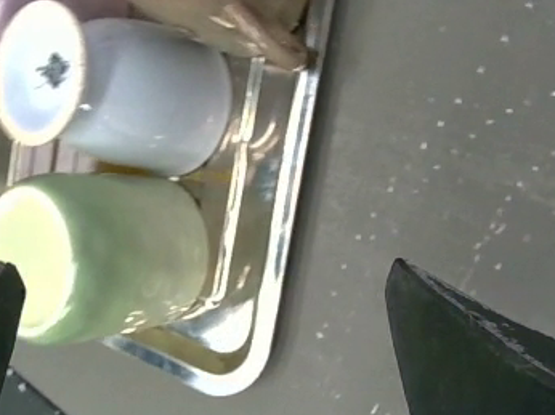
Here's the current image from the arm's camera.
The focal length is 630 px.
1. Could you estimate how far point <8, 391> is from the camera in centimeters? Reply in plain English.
It's about 43.6 cm away.
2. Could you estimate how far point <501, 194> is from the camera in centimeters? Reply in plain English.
It's about 26.6 cm away.
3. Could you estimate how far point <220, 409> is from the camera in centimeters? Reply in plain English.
It's about 34.1 cm away.
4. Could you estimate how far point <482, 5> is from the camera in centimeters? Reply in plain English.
It's about 26.9 cm away.
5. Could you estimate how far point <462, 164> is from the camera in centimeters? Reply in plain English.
It's about 27.4 cm away.
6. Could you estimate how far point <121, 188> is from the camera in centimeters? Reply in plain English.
It's about 31.0 cm away.
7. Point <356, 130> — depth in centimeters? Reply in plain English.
About 29.8 cm.
